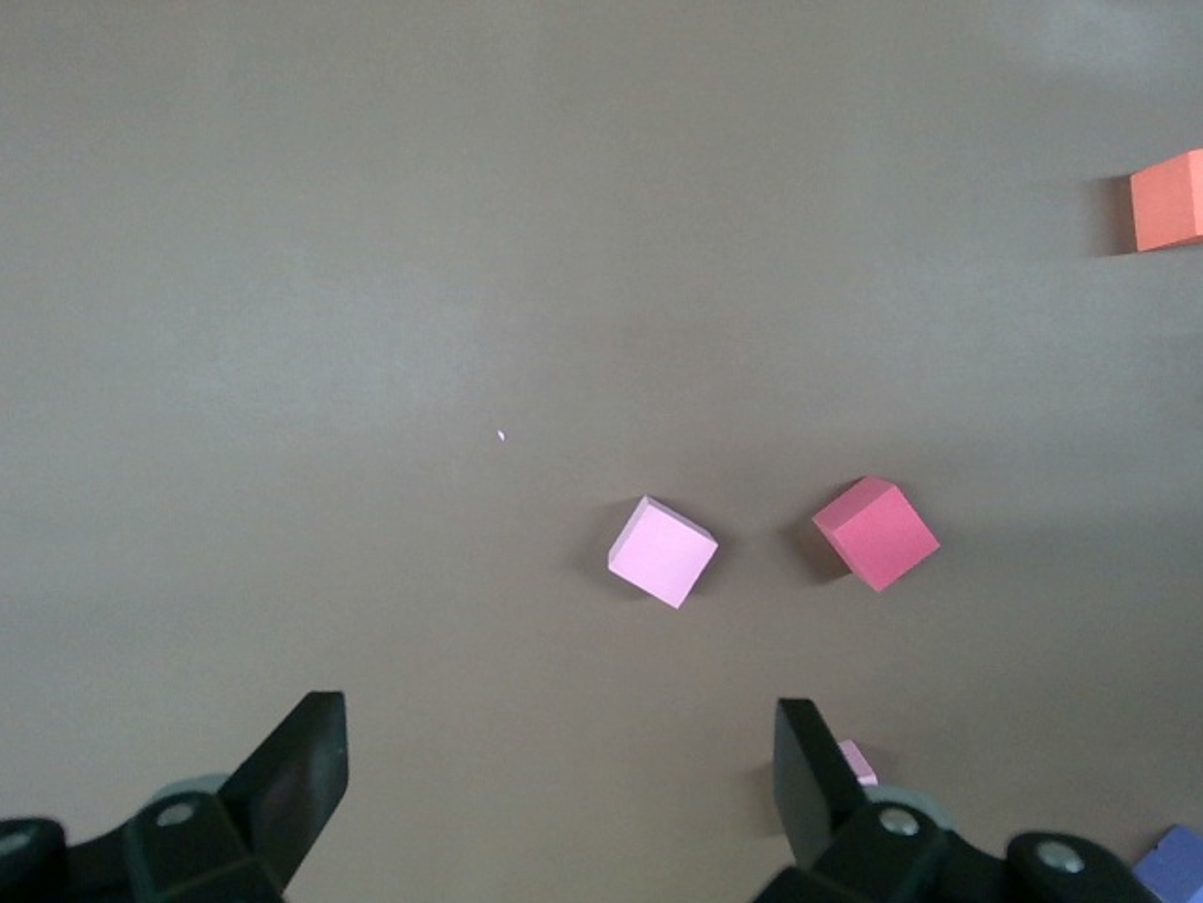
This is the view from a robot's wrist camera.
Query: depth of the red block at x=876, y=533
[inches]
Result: 22 in
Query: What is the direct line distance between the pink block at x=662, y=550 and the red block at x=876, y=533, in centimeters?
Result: 16 cm
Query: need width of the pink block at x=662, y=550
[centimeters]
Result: 7 cm
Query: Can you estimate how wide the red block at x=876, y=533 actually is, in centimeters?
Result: 7 cm
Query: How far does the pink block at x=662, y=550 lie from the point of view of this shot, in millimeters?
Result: 554 mm
